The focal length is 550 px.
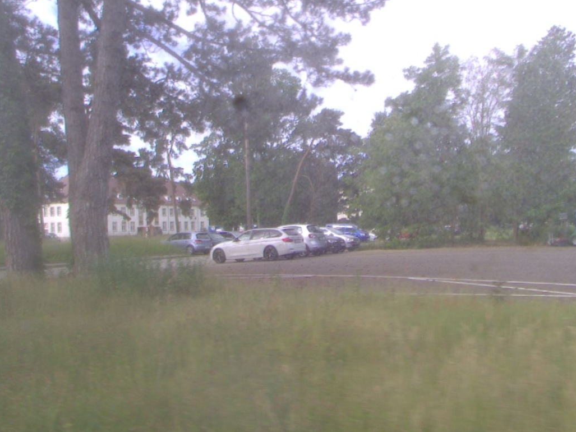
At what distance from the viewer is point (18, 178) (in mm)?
11441

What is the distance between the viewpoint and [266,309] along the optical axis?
7156 millimetres

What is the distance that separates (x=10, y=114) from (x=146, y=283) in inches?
197

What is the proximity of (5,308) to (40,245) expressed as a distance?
11.4 ft

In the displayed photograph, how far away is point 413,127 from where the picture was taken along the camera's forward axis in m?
29.9

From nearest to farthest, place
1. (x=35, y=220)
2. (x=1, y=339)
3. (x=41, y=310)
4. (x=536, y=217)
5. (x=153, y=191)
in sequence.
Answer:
(x=1, y=339)
(x=41, y=310)
(x=35, y=220)
(x=536, y=217)
(x=153, y=191)

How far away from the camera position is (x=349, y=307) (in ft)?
24.1

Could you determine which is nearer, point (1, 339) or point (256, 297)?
point (1, 339)

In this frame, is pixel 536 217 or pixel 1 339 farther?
pixel 536 217

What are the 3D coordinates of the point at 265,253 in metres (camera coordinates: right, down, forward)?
(-0.96, 1.61, 24.13)

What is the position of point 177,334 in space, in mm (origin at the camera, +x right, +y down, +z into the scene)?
(-1213, 1254, 6036)

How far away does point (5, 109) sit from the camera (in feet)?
37.7

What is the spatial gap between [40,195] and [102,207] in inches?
52.3

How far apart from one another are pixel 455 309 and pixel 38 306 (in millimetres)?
6195

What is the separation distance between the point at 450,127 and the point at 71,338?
29.3m

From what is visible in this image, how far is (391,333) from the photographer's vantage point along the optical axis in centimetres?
559

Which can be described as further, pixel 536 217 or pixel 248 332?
pixel 536 217

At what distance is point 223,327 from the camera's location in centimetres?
636

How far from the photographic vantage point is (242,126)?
16.6 meters

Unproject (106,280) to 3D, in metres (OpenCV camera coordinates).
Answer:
(-2.98, 1.02, 9.11)

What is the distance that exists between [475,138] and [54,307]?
91.7ft

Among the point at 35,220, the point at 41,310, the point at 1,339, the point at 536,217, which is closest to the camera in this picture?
the point at 1,339

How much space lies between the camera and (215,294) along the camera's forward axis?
27.6ft
